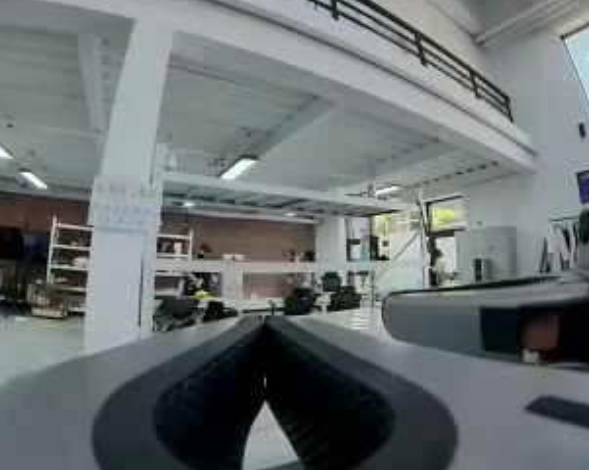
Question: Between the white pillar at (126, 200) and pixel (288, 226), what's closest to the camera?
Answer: I'd say the white pillar at (126, 200).

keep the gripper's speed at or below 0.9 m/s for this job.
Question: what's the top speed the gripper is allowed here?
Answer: the gripper can go up to 0.9 m/s.

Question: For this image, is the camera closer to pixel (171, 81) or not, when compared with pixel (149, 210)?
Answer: Nope.

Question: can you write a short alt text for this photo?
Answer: a gripper's dark fingertips point into a bright, high-ceilinged workshop with a mezzanine and shelves.

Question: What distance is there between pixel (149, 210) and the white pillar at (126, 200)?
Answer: About 0.1 metres.

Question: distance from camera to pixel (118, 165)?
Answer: Around 1.1 metres.

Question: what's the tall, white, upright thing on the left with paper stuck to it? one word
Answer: pillar

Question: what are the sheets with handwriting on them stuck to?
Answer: they're stuck to the white pillar on the left.

